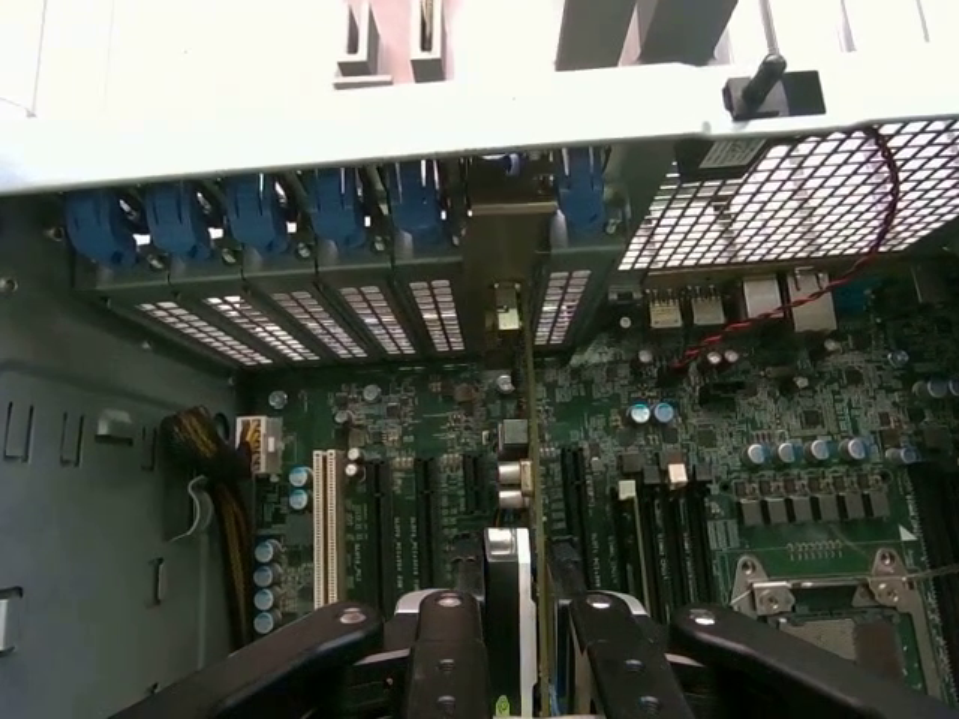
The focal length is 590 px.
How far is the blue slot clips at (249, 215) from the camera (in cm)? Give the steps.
Actual size ≈ 1.3 cm
Endpoints: (228, 219), (283, 210)
Size in the image = sqrt((283 - 228)^2 + (219 - 210)^2) = 56 px
Distance from the camera = focal length * actual size / size in the image = 590 * 1.3 / 56 = 13.7 cm
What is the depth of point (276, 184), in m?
0.15
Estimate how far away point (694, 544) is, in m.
0.24
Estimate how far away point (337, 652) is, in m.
0.09
